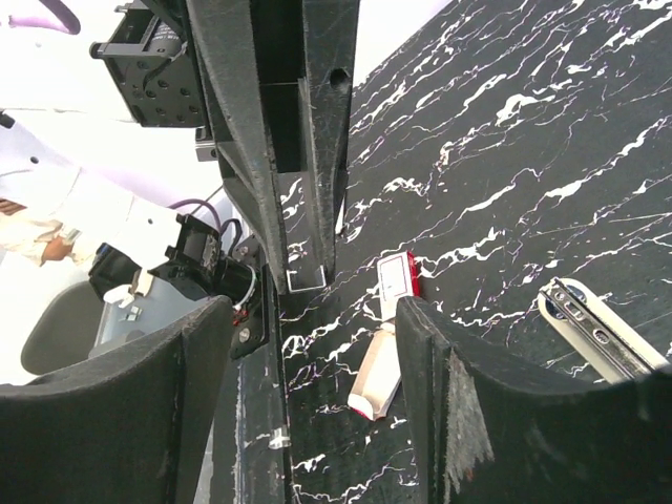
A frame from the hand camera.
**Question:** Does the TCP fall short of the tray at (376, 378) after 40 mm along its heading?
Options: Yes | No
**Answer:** Yes

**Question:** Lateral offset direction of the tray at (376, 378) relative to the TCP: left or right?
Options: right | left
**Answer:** right

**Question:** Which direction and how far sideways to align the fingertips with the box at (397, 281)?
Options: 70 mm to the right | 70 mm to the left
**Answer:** 70 mm to the right

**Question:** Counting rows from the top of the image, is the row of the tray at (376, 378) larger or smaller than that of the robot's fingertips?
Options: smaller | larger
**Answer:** larger

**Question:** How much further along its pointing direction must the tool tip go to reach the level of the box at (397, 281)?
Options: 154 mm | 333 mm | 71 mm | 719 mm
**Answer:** 154 mm

